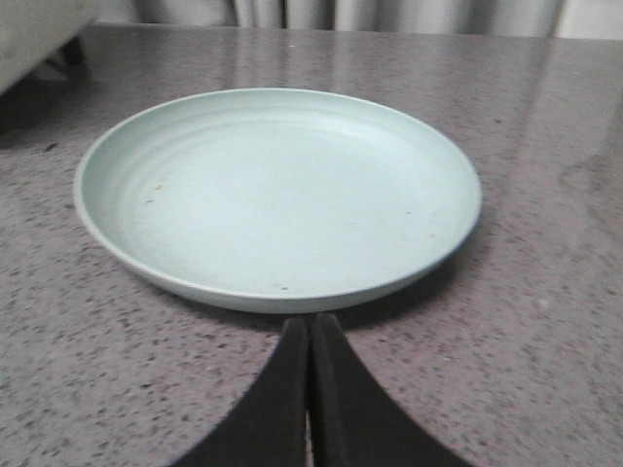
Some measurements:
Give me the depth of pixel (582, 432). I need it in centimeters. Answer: roughly 17 cm
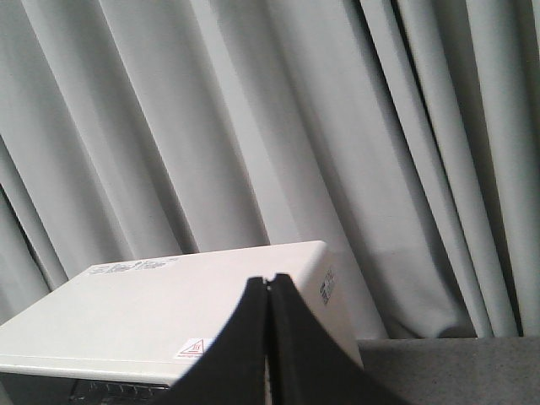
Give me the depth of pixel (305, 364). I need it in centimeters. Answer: roughly 7 cm
